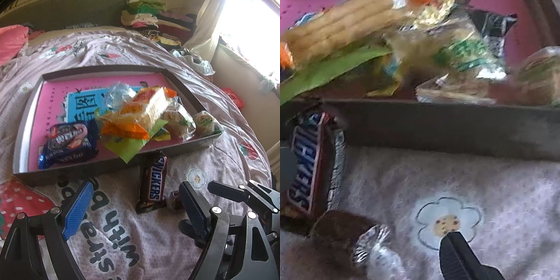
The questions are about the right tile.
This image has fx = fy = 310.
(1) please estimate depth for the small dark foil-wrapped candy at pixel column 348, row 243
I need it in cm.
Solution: Its depth is about 12.4 cm.
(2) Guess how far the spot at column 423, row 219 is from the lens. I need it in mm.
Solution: Its depth is about 152 mm.
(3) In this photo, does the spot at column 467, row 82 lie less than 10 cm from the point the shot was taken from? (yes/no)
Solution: No.
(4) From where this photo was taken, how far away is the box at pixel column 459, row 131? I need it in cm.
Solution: Roughly 16.2 cm.
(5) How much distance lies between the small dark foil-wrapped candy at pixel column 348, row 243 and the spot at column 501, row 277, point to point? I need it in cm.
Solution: approx 6.7 cm
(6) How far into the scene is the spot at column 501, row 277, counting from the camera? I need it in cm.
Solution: Around 8.7 cm.
